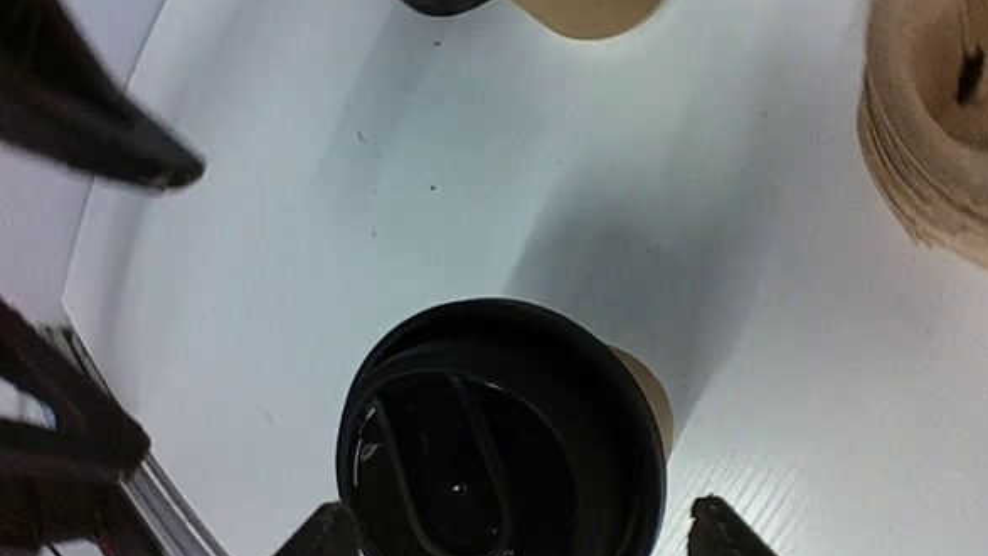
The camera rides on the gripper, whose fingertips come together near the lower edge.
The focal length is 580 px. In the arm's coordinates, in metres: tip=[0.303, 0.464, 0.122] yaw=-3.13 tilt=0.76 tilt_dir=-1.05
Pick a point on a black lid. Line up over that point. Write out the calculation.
Black lid: pixel (502, 465)
Where the gripper would land: (566, 505)
Gap right in the picture ≈ -0.014 m
Gap up in the picture ≈ 0.009 m
Picture right, in the arm's axes = (cos(yaw), sin(yaw)) = (cos(-3.13), sin(-3.13)) = (-1.000, -0.012)
Picture up, in the arm's axes = (-sin(yaw), cos(yaw)) = (0.012, -1.000)
Move = gap right * picture right + gap up * picture up = -0.014 * (-1.000, -0.012) + 0.009 * (0.012, -1.000) = (0.014, -0.009) m
New position = tip + move = (0.303, 0.464) + (0.014, -0.009) = (0.317, 0.455) m
Distance to move = sqrt(0.014^2 + (-0.009)^2) = 0.017 m
Lined up before moving (within 0.02 m)? 0.017 < 0.02, so yes
